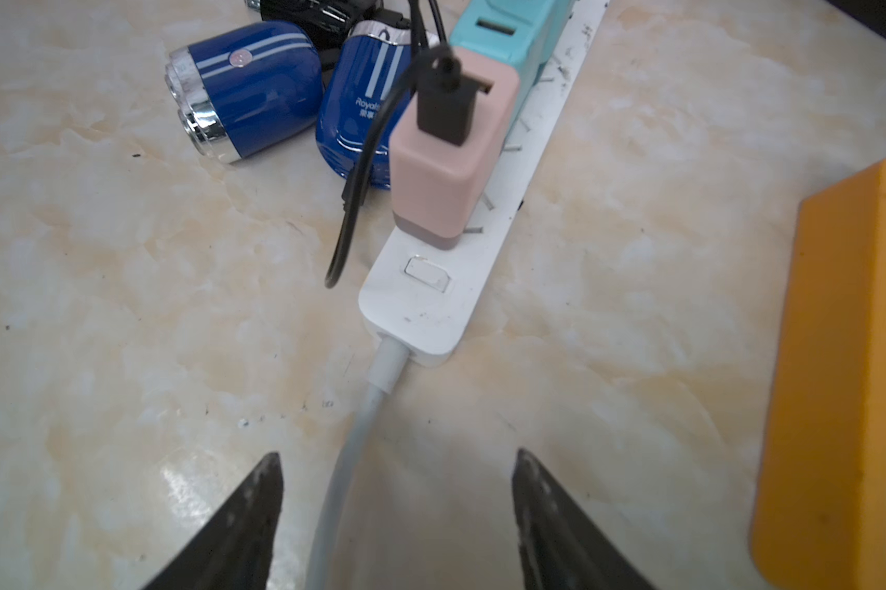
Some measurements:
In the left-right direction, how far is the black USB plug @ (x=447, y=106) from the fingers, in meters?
Maybe 0.011 m right.
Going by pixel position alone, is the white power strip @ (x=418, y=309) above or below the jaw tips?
In the 2D image, the white power strip @ (x=418, y=309) is above the jaw tips.
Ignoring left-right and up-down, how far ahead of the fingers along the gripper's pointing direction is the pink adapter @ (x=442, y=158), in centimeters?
It's 3.3 cm.
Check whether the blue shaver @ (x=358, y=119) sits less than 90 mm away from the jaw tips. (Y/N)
N.
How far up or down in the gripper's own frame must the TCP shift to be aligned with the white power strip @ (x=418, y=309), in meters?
Shift 0.023 m up.
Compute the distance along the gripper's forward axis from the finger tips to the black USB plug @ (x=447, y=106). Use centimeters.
Something like 2.9 cm.
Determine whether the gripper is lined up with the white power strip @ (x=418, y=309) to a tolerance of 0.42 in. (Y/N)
N.
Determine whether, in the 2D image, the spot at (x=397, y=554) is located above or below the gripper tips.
In the 2D image, the spot at (x=397, y=554) is below the gripper tips.
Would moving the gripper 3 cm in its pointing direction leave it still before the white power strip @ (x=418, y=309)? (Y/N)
Y.
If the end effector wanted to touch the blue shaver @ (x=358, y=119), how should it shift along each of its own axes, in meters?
You'd move 0.019 m left, 0.078 m up and 0.101 m forward.
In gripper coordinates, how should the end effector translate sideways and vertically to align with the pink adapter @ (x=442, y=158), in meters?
Go 0.011 m right and 0.073 m up.
